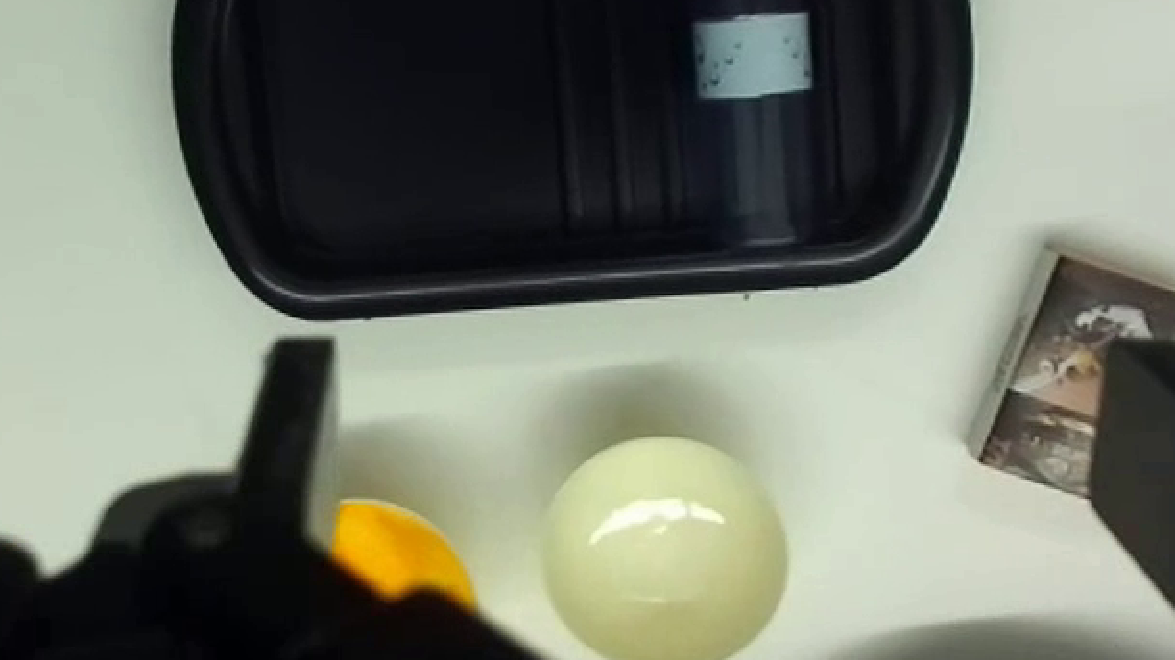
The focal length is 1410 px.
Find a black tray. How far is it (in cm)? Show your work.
Pixel: (413, 85)
Edge pixels: (176, 107), (970, 28)
Size in the image = √((970 − 176)² + (107 − 28)²) = 798 px
Physical size ≈ 26.0 cm
Distance = focal length × physical size / size in the image = 1410 × 26.0 / 798 = 45.9 cm
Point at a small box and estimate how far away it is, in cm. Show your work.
Pixel: (1056, 373)
Edge pixels: (1040, 484), (1126, 273)
Size in the image = √((1126 − 1040)² + (484 − 273)²) = 228 px
Physical size ≈ 7.5 cm
Distance = focal length × physical size / size in the image = 1410 × 7.5 / 228 = 46.4 cm
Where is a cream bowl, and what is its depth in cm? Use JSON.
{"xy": [665, 557], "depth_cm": 48.4}
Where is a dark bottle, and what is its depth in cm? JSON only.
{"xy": [751, 58], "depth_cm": 44.1}
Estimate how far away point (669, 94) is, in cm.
48.2
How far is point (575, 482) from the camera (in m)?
0.470
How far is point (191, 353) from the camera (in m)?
0.511
